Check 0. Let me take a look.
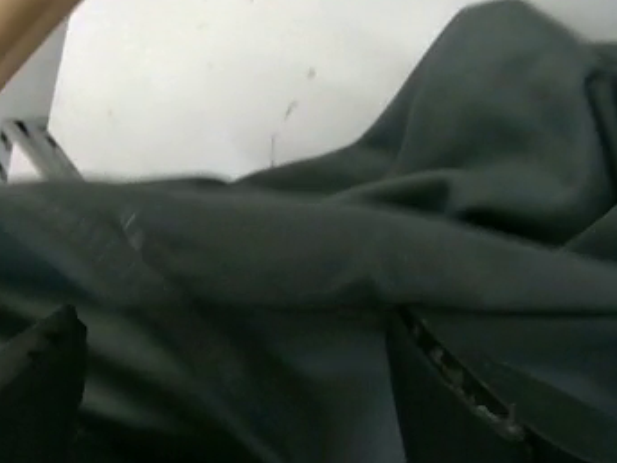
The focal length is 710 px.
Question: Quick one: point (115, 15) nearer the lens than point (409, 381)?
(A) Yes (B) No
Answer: (B) No

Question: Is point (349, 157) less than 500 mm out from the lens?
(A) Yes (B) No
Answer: (A) Yes

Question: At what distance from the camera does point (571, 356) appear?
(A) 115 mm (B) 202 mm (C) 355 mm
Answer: (B) 202 mm

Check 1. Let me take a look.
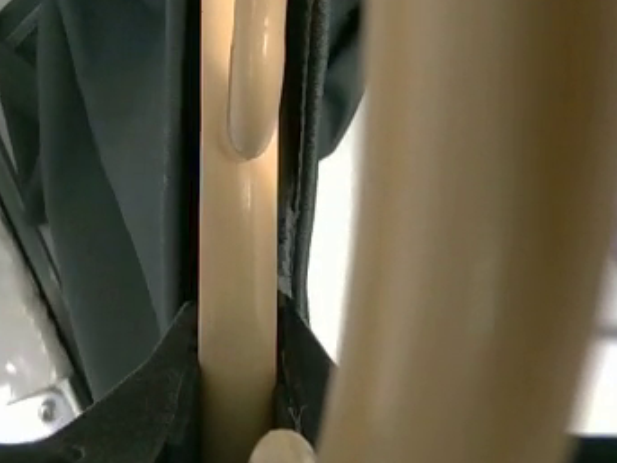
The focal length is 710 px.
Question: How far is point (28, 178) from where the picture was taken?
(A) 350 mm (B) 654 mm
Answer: (A) 350 mm

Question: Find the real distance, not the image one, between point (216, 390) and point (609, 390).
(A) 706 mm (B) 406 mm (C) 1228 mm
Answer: (B) 406 mm

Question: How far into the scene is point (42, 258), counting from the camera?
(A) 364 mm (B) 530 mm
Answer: (A) 364 mm

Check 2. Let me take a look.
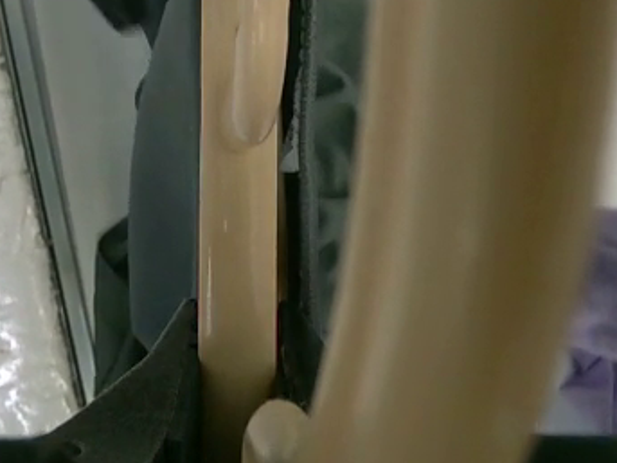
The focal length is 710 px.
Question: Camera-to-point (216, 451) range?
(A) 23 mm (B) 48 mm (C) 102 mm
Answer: (C) 102 mm

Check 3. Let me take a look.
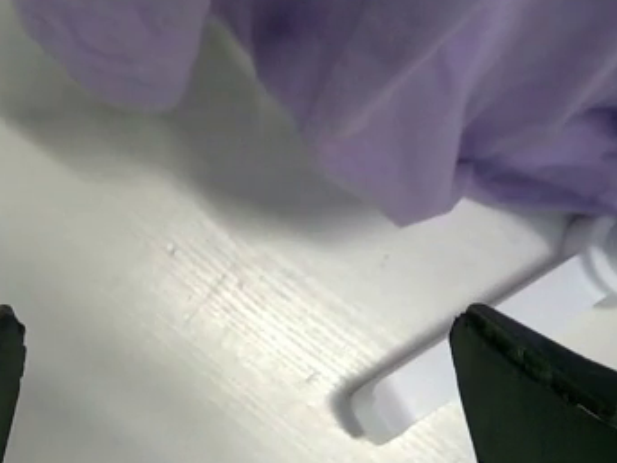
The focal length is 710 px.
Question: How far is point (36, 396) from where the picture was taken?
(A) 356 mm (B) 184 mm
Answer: (A) 356 mm

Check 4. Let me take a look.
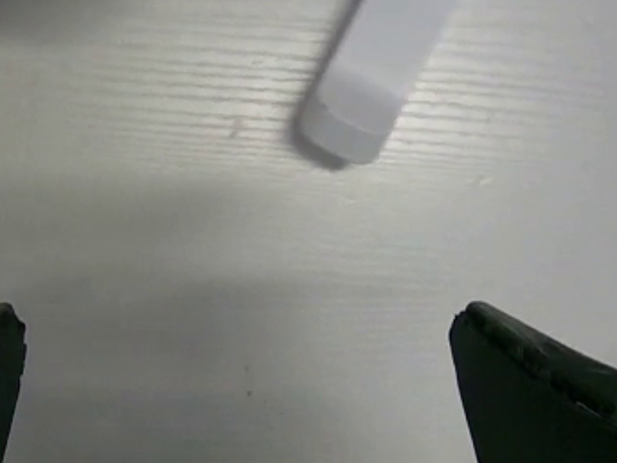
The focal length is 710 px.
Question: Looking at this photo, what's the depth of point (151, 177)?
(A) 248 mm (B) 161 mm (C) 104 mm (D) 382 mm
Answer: (A) 248 mm

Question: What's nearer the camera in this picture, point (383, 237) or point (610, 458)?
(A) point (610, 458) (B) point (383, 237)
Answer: (A) point (610, 458)

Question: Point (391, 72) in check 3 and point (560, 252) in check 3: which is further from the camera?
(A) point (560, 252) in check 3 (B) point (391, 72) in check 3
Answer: (A) point (560, 252) in check 3

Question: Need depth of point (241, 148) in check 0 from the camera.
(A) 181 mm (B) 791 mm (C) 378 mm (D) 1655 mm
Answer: (C) 378 mm

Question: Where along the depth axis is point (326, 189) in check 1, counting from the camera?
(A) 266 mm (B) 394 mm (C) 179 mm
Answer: (B) 394 mm

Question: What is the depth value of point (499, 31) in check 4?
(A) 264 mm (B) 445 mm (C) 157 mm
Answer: (A) 264 mm

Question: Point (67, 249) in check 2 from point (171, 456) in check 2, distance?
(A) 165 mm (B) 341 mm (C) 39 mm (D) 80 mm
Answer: (B) 341 mm

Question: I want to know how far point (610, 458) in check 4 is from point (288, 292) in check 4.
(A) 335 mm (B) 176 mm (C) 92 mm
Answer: (B) 176 mm

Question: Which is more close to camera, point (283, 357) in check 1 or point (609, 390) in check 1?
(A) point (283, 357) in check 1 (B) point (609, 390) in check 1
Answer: (A) point (283, 357) in check 1

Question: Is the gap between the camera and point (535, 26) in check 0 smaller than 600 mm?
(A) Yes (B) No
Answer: (A) Yes

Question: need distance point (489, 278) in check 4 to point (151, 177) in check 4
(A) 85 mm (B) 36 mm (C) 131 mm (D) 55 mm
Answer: (C) 131 mm

